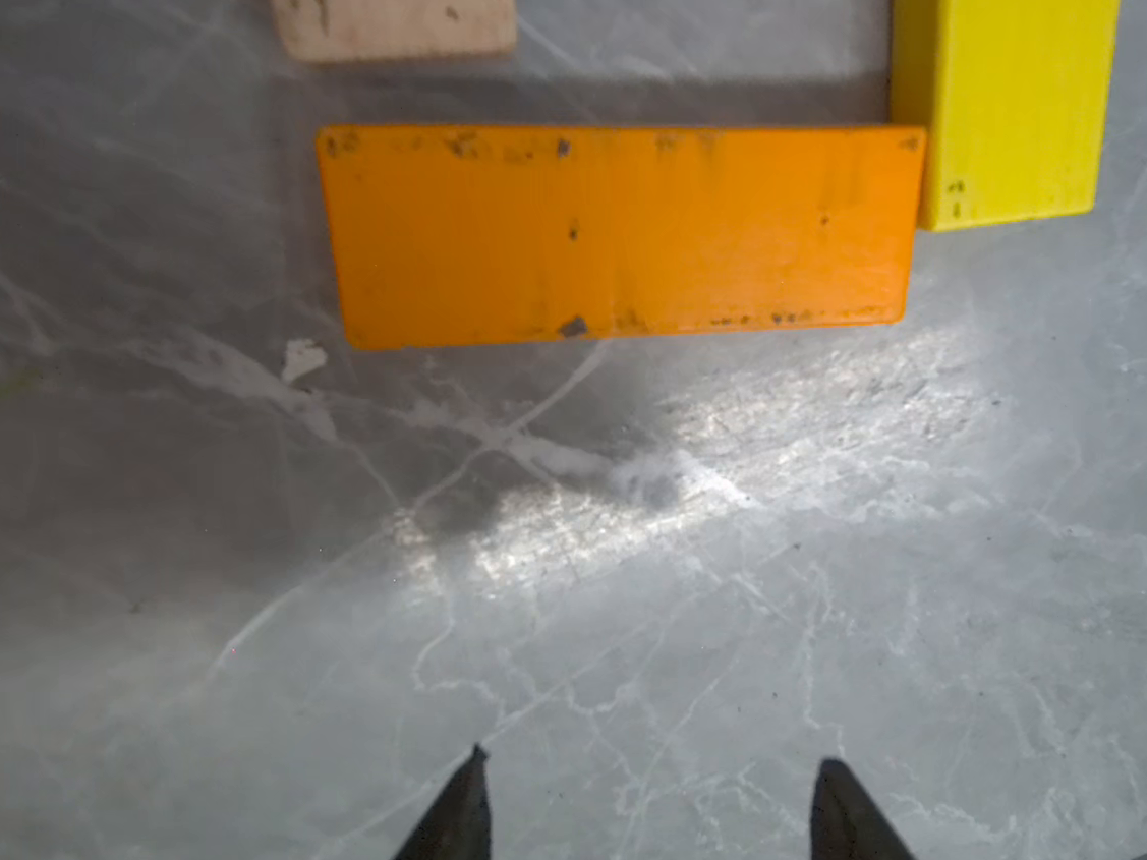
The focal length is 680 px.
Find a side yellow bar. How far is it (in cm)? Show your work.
Pixel: (1013, 14)
Edge pixels: (892, 17), (1116, 24)
Size in pixels = sqrt((1116 - 892)^2 + (24 - 17)^2) = 224 px
True size ≈ 3.3 cm
Depth = focal length * true size / size in pixels = 680 * 3.3 / 224 = 10.0 cm
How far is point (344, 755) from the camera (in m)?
0.13
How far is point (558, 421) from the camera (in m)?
0.12
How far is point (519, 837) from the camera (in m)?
0.15
